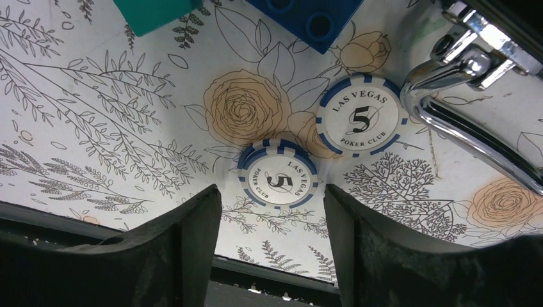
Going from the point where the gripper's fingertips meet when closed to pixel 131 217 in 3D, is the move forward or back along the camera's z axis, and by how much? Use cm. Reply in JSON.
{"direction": "forward", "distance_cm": 3.0}

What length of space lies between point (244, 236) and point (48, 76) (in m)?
0.13

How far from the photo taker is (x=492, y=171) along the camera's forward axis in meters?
0.14

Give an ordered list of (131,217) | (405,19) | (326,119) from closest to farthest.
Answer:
(405,19)
(326,119)
(131,217)

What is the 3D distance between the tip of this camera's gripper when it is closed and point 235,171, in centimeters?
2.2

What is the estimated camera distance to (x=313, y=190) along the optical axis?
0.14 meters

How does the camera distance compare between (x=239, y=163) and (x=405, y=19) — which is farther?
(x=239, y=163)

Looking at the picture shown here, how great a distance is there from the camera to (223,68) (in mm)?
118

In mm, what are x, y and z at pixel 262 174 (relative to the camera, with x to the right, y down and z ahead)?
(-6, 9, 142)

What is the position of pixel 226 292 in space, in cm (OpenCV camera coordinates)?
(-3.8, 10.9, 22.1)

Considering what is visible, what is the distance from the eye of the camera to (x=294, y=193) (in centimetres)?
14.7

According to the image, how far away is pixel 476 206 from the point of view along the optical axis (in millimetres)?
150

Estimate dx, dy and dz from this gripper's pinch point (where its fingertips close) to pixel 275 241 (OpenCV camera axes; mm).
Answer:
(2, 37, 31)

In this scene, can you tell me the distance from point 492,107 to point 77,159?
209 millimetres

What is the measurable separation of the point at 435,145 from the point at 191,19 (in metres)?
0.12

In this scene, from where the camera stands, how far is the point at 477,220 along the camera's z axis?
15.6cm

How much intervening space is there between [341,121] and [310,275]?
127mm

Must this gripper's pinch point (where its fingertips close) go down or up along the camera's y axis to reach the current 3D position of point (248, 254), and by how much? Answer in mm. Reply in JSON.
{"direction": "down", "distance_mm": 49}

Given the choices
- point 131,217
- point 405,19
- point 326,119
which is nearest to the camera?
point 405,19

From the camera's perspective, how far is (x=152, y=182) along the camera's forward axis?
0.523ft

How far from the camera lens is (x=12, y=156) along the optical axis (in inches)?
6.16

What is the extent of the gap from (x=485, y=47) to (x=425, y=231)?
11.9cm

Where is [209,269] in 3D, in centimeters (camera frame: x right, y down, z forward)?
(-2.9, 5.0, 12.3)

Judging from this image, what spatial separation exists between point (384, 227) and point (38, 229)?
0.764 feet

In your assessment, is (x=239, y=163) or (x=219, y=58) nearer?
(x=219, y=58)

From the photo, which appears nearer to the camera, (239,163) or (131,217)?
(239,163)

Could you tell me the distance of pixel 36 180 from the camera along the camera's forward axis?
0.544ft
